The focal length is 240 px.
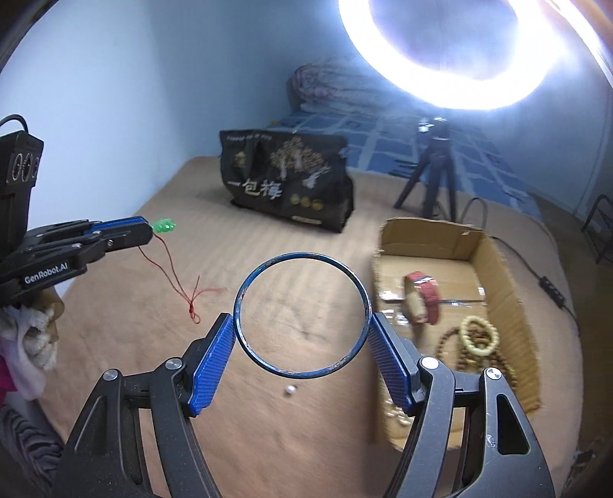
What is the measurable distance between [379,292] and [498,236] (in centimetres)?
32.4

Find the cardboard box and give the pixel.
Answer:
[510, 291]

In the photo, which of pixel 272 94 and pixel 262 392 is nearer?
pixel 262 392

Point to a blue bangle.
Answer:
(302, 314)

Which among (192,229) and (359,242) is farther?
(192,229)

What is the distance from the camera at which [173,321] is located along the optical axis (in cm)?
26.7

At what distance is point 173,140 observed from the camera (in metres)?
0.512

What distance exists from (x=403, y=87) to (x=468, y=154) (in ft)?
2.107

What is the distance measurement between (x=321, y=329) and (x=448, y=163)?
0.271m

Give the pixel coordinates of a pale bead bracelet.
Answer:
(480,333)

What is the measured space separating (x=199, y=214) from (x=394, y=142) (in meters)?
0.623

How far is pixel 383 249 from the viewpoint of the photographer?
31.1cm

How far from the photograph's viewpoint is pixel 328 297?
0.919 feet

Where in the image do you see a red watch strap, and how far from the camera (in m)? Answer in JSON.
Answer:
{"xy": [425, 297], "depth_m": 0.202}

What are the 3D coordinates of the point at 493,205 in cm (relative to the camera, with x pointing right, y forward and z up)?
(42.6, 38.7, 10.8)

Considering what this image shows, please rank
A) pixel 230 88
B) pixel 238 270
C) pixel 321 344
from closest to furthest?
1. pixel 321 344
2. pixel 238 270
3. pixel 230 88

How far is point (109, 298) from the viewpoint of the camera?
0.295m

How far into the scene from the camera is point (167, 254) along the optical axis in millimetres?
355

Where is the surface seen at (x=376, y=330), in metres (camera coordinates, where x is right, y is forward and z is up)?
(0.034, 0.102, -0.035)

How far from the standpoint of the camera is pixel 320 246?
1.118 ft

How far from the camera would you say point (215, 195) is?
46.6cm
